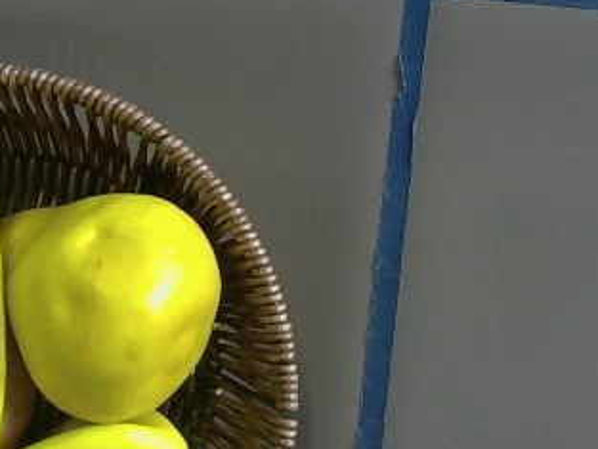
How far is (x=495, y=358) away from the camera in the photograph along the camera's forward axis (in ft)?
1.128

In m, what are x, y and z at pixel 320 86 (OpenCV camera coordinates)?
(0.008, -0.054, 0.342)

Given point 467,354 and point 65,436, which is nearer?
point 65,436

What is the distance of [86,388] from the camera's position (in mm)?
290

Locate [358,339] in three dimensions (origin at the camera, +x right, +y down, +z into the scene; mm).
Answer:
(23, 44, 351)

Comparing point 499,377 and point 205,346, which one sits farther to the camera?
point 499,377

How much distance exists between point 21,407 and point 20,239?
2.24 inches

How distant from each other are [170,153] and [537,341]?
156mm

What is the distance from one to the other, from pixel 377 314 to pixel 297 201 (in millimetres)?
54

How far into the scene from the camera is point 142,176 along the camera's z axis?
1.101 ft

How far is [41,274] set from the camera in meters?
0.285

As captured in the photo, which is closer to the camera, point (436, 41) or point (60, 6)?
point (436, 41)

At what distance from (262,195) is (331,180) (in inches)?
1.10

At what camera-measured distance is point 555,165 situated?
1.086 ft

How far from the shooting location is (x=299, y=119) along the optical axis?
0.344 meters

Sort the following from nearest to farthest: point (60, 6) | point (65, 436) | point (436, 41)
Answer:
1. point (65, 436)
2. point (436, 41)
3. point (60, 6)

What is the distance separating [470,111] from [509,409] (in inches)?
4.57

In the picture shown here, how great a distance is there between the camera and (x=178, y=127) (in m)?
0.353

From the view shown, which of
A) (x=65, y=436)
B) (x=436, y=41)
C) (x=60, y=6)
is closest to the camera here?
(x=65, y=436)

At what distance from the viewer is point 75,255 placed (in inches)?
11.18

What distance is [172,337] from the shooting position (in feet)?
0.951

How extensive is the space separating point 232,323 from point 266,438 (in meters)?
0.042

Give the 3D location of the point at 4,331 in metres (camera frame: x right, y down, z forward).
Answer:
(-0.094, 0.034, 0.298)
